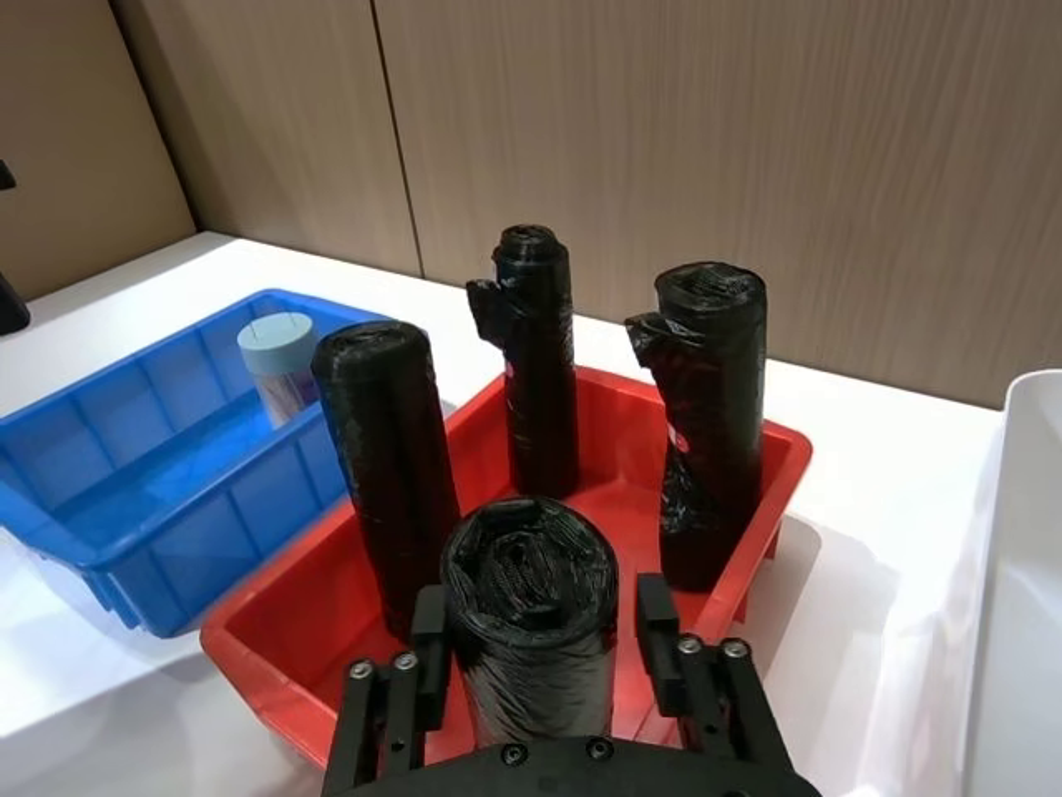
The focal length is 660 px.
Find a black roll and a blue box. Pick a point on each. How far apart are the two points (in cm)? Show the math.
Black roll: at (528, 572), depth ≈ 15.7 cm
Blue box: at (150, 477), depth ≈ 44.5 cm
Gap across the image ≈ 26.0 cm
Depth gap = 44.5 - 15.7 = 28.8 cm
Distance = √(gap across the image² + depth gap²) = √(26.0² + 28.8²) = 38.8 cm
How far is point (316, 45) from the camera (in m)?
0.60
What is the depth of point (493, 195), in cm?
58.2
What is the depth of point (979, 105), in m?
0.36
